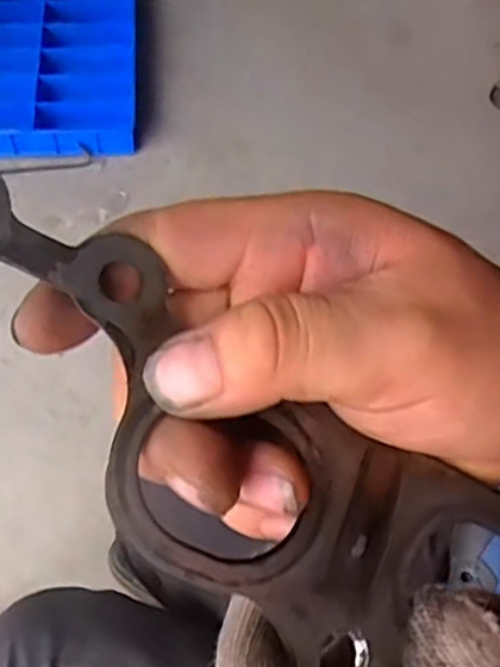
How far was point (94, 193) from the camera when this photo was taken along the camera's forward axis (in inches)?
49.67

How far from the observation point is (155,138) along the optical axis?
1330mm

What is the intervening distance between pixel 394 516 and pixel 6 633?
1.012 feet

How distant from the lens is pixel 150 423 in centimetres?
17.6

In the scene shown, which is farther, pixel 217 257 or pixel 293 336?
pixel 217 257

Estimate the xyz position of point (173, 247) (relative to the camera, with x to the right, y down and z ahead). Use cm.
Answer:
(-1.9, -2.2, 18.7)

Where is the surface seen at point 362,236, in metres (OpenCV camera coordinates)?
(0.027, -0.024, 0.182)

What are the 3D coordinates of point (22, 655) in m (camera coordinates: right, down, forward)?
(-0.126, 0.179, 0.406)

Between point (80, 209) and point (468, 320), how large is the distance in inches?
45.17

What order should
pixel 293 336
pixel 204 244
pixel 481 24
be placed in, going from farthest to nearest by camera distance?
pixel 481 24, pixel 204 244, pixel 293 336

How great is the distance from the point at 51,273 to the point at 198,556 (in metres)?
0.08

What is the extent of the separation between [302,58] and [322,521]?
1296mm

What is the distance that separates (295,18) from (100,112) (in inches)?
15.36

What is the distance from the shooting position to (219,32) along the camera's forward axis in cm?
142.8

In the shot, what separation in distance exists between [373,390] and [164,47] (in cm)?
143.1

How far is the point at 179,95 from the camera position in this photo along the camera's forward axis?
138.6 centimetres

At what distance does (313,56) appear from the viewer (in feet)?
4.46

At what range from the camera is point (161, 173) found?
4.250ft

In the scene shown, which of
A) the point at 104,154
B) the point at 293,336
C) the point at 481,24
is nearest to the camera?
the point at 293,336

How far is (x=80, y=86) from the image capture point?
1.32 m

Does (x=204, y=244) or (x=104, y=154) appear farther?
(x=104, y=154)

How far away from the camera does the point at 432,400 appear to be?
0.17 metres

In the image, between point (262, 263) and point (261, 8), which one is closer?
point (262, 263)
